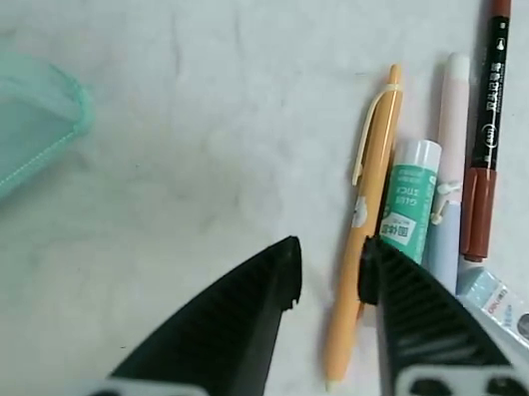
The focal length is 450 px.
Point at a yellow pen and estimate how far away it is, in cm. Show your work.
Position in the image: (369, 177)
Endpoints: (328, 389), (391, 66)
Span in pixels = sqrt((391 - 328)^2 + (389 - 66)^2) = 329 px
Actual span ≈ 16.5 cm
Depth = focal length * actual span / span in pixels = 450 * 16.5 / 329 = 22.6 cm
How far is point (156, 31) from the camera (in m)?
0.224
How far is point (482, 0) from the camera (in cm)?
25.4
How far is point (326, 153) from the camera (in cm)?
23.0
